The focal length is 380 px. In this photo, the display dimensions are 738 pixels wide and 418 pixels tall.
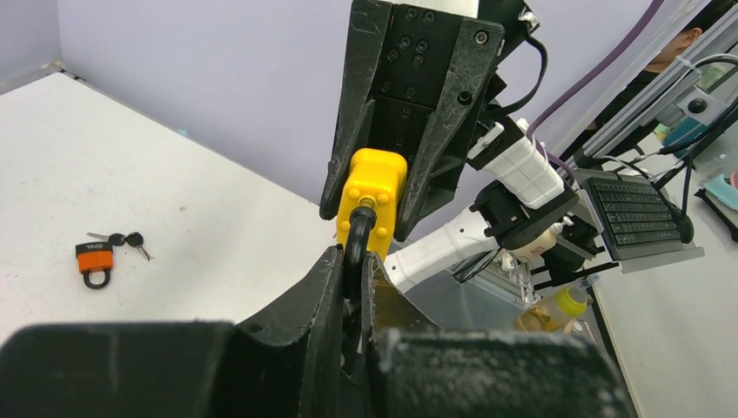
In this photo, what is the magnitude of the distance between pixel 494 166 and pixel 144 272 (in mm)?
545

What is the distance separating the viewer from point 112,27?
2.464 ft

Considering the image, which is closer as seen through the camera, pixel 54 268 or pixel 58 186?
pixel 54 268

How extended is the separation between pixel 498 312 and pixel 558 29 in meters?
0.628

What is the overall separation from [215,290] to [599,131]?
77.3 cm

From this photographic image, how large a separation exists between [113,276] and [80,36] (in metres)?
0.551

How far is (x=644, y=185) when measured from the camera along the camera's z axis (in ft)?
2.467

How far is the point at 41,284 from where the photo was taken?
518mm

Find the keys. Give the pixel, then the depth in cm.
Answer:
(130,239), 61.0 cm

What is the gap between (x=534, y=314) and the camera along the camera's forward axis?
0.898 metres

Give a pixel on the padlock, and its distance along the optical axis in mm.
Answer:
[95,259], 552 mm

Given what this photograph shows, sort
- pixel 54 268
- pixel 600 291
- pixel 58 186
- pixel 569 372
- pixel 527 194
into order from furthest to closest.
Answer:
pixel 600 291 > pixel 58 186 > pixel 54 268 > pixel 527 194 > pixel 569 372

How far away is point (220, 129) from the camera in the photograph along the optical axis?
84.9 cm

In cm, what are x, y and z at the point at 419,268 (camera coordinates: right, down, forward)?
(7.9, 8.3, 57.3)

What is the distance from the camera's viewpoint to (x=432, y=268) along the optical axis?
1.889ft

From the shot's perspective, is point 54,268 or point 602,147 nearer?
point 54,268

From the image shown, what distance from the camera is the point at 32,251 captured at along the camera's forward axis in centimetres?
54.0

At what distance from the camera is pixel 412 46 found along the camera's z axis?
20.9cm

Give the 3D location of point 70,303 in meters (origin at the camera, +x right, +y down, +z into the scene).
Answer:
(-0.414, 0.125, 0.519)
